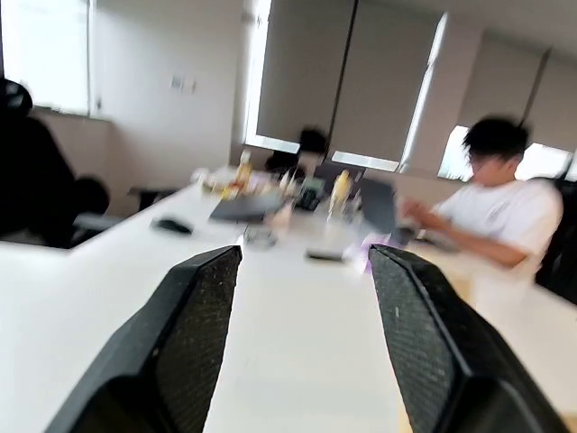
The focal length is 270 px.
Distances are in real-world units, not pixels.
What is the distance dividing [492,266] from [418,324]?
1091 mm

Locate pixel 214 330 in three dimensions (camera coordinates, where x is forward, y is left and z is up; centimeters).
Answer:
(7.8, 2.4, -2.7)

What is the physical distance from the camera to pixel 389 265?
8.2 centimetres

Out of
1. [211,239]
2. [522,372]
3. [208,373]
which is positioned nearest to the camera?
[522,372]

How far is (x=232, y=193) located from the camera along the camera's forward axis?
1.162m

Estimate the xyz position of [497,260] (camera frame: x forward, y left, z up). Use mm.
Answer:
(969, -699, -92)

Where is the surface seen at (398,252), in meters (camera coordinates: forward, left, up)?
(0.086, -0.031, -0.006)

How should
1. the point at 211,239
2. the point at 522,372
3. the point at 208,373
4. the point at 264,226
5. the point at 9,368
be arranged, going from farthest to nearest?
the point at 264,226 → the point at 211,239 → the point at 9,368 → the point at 208,373 → the point at 522,372

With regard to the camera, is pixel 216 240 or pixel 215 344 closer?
pixel 215 344

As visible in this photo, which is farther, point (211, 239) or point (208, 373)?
point (211, 239)

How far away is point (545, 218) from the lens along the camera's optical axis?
0.935m

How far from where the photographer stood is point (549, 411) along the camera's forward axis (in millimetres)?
42

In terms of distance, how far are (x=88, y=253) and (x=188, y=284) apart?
0.597 meters

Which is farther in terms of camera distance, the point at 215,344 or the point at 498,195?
the point at 498,195

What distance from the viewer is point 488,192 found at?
3.634 feet

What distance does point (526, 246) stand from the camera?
3.086ft

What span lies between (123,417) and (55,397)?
324 millimetres

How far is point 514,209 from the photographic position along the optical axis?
100.7 cm

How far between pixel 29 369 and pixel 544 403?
0.421m

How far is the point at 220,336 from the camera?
0.272 feet

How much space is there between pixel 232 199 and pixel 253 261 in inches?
19.83

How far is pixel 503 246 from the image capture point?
0.961m
